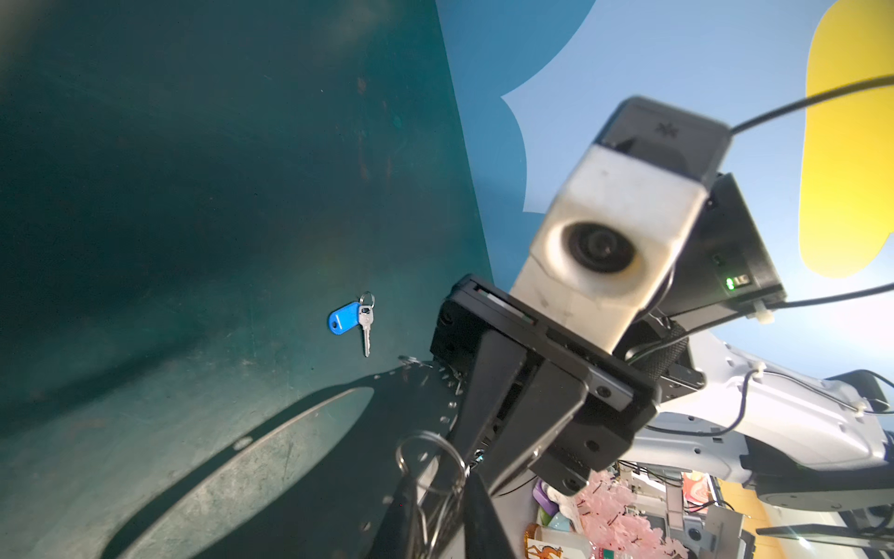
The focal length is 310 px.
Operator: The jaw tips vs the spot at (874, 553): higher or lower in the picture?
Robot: Higher.
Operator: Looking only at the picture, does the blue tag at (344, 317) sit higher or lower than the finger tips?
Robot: Higher.
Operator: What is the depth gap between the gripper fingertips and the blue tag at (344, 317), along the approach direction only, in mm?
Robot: About 223 millimeters.
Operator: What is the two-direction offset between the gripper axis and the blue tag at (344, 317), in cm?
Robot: Left 9.4 centimeters, then down 6.2 centimeters.
